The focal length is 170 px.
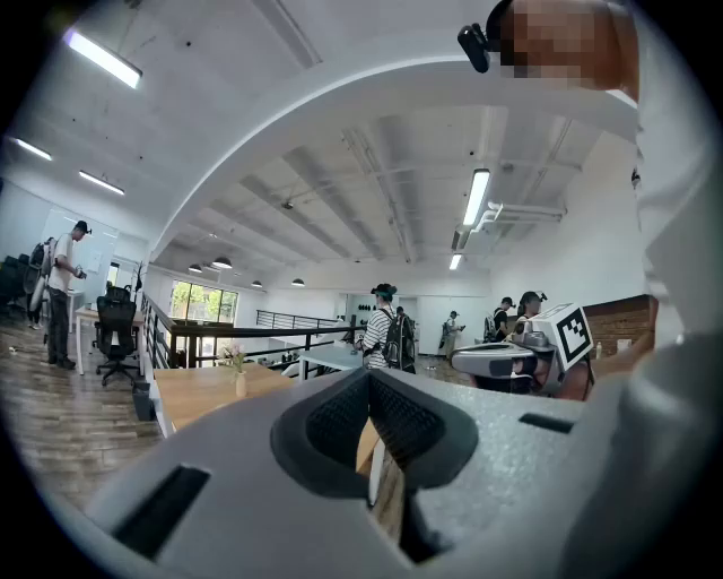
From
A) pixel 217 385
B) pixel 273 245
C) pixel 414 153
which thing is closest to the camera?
pixel 217 385

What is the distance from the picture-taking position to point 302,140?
2.496ft

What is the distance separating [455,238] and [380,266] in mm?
3850

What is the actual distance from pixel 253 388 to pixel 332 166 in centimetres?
322.0

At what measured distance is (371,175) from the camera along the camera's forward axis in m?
2.362

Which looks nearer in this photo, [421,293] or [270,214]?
[270,214]

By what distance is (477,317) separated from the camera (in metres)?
5.341

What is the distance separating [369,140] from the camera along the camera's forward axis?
1.900 metres

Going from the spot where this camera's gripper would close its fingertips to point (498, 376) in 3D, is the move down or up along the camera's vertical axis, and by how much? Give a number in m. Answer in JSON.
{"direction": "down", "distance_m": 0.049}

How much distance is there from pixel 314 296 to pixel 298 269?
5.149ft

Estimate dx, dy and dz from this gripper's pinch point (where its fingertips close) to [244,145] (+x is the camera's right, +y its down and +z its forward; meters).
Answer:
(-0.731, -0.916, 0.623)

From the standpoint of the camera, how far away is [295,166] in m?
2.419

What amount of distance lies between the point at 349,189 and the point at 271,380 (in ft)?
11.197

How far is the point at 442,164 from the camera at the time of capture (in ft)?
6.687

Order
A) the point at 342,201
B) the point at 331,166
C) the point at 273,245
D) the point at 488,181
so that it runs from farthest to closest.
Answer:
the point at 273,245, the point at 342,201, the point at 331,166, the point at 488,181

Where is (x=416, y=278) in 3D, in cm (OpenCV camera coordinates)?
(200.9, -28.8, 627.2)

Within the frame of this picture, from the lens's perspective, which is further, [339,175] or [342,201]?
[342,201]

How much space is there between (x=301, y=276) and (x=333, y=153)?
5760mm

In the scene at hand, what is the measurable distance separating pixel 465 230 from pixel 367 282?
442.1 centimetres

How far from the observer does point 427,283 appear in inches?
241.11

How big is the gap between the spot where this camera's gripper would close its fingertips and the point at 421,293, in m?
6.382

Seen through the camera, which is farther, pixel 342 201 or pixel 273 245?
pixel 273 245

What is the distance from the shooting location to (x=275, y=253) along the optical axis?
656.1 cm

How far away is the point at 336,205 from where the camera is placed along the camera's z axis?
363.9 centimetres

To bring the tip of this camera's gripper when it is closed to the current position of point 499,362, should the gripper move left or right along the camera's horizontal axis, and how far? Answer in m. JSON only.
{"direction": "right", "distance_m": 0.148}

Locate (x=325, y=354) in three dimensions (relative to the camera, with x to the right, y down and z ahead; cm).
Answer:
(-45.6, 83.7, 198.1)

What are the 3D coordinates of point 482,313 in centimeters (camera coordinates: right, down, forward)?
(425.0, 97.6, 528.9)
